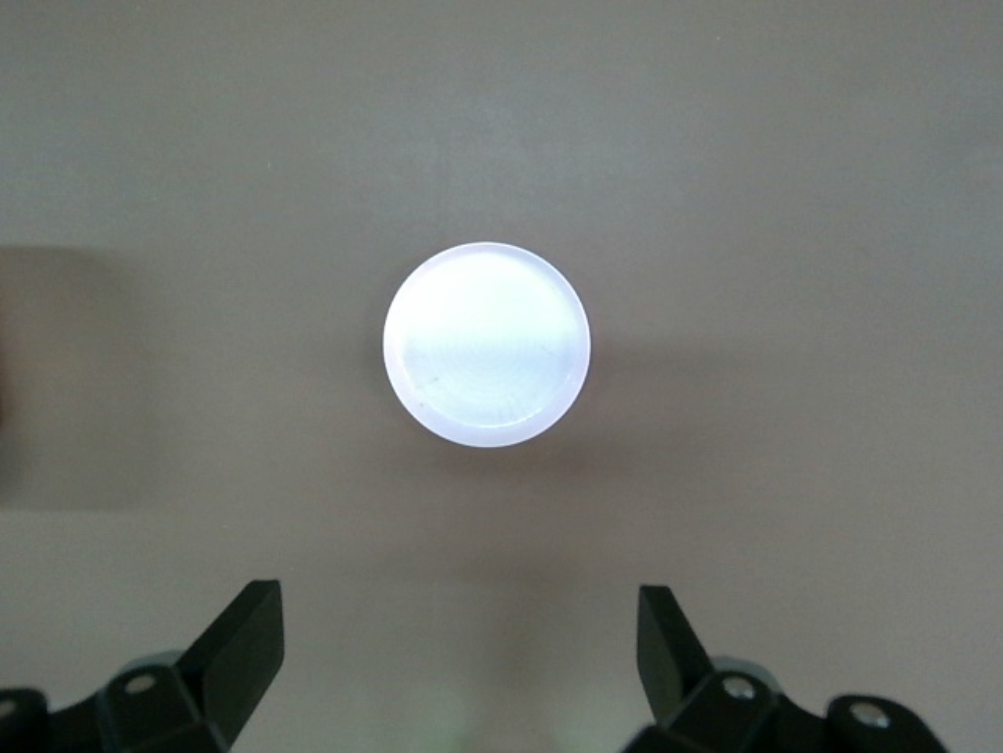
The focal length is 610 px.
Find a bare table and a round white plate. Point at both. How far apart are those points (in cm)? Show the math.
Bare table: pixel (817, 190), depth ≈ 52.4 cm
Round white plate: pixel (486, 345), depth ≈ 55.3 cm
Gap in the image plane ≈ 31.8 cm
Depth gap = 55.3 − 52.4 = 2.9 cm
Total distance = √(gap in the image plane² + depth gap²) = √(31.8² + 2.9²) = 31.9 cm
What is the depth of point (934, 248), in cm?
53.2
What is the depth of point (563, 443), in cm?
57.8
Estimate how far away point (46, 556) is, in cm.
61.9
